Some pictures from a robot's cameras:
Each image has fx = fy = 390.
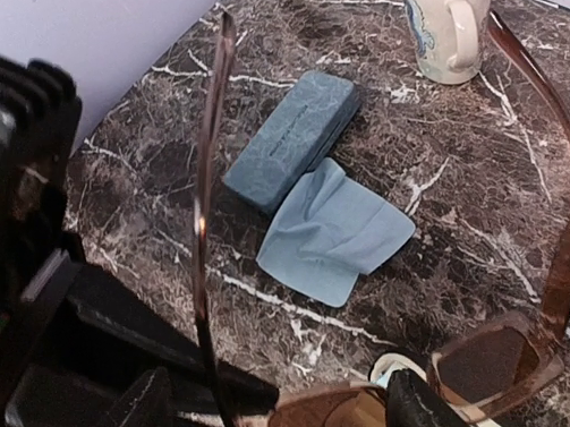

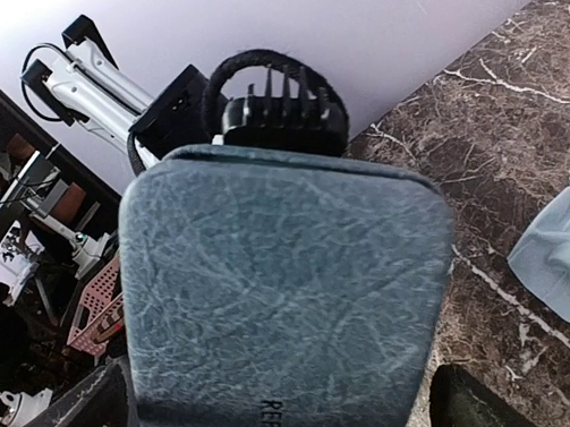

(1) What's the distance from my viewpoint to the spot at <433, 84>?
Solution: 23.5 inches
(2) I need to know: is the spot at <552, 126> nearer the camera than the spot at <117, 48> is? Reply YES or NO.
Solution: YES
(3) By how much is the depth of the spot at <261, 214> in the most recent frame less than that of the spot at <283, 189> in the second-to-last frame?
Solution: 11.6 inches
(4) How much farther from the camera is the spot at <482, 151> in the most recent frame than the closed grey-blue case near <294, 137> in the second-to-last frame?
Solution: 2.3 inches
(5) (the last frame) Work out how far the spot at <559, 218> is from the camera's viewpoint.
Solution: 11.5 inches
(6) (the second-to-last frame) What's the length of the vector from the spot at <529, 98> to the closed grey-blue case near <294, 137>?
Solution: 9.9 inches
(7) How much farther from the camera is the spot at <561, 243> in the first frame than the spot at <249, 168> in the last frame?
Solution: 8.4 inches
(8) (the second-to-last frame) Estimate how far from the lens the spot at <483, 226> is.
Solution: 12.2 inches
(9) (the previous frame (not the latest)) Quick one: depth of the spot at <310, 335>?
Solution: 12.7 inches
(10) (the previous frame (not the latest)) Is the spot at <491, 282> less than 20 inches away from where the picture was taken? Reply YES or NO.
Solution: YES
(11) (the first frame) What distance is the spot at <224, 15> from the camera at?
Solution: 22.8 inches
